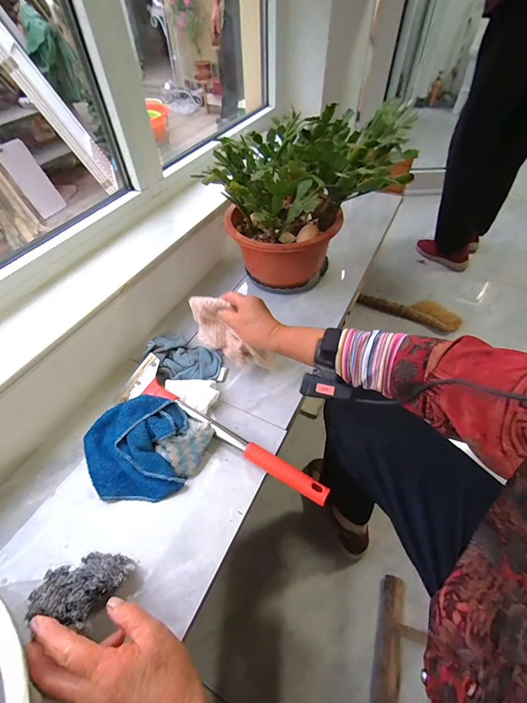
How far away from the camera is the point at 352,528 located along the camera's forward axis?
73.6 centimetres

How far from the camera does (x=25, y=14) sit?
1809 millimetres

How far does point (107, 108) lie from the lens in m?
0.54

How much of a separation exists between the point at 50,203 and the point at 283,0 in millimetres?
2048

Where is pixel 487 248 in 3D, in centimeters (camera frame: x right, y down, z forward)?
(93.1, -42.9, 133.1)

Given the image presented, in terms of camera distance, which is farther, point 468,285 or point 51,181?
point 51,181

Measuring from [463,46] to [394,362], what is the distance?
5.903ft

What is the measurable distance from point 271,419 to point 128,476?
0.21 metres

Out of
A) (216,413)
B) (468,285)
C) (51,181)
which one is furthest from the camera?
(51,181)

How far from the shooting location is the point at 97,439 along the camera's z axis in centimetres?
46.3

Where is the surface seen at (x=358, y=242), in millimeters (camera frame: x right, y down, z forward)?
(237, -273, 804)

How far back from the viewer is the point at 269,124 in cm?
62.4

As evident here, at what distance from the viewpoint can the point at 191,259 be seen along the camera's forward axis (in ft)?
2.18

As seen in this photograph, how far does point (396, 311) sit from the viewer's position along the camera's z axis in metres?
1.22

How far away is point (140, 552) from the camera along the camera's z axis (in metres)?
0.40

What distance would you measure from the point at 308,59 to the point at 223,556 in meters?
1.22

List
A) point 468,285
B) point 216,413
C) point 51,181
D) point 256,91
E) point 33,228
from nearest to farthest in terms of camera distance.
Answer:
1. point 216,413
2. point 256,91
3. point 468,285
4. point 33,228
5. point 51,181

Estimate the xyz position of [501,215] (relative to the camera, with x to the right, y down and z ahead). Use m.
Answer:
(1.048, -0.598, 1.414)

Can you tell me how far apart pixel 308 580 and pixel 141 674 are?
1.953 feet

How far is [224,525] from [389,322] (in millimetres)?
1019

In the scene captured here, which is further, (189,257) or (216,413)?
(189,257)

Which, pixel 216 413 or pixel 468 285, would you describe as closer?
pixel 216 413

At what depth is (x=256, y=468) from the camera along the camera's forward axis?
45.2cm
